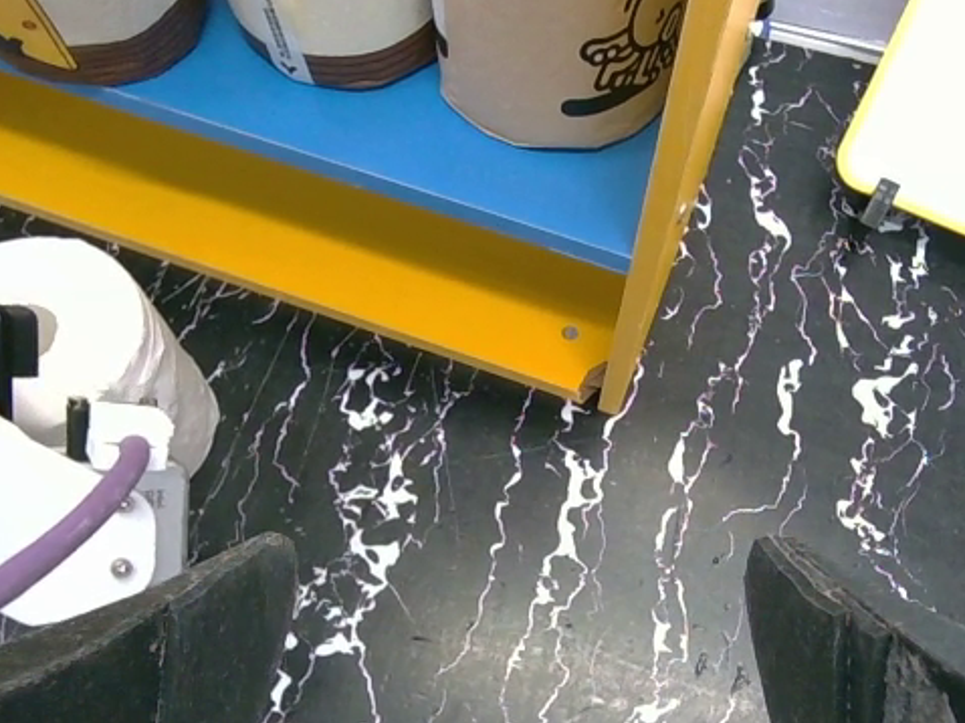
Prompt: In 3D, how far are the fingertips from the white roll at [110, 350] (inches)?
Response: 11.2

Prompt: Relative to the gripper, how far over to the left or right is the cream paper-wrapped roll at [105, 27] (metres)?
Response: left 0.173

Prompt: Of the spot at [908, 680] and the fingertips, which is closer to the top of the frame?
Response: the fingertips

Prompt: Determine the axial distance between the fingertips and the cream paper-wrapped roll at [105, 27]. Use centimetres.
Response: 26.0

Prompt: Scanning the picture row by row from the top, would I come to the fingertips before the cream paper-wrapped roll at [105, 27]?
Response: no

